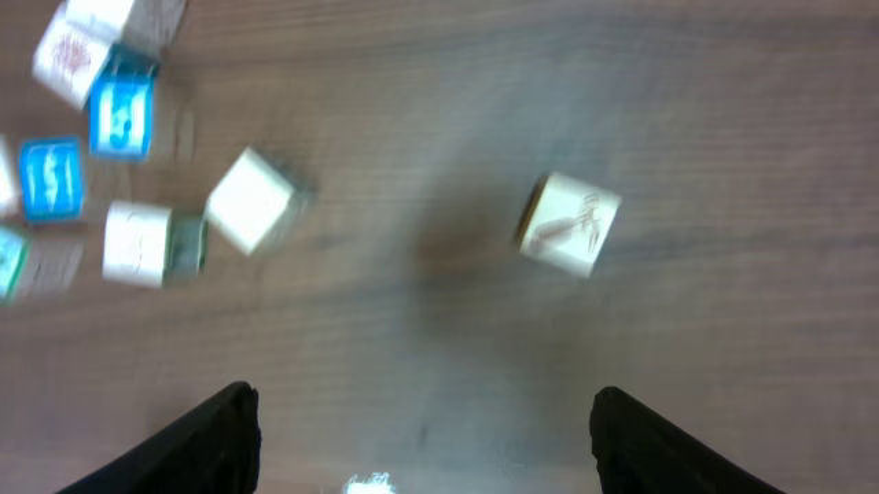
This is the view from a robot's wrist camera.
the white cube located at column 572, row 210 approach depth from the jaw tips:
10 centimetres
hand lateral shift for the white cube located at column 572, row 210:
right by 5 centimetres
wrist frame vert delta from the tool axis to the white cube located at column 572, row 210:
up by 1 centimetre
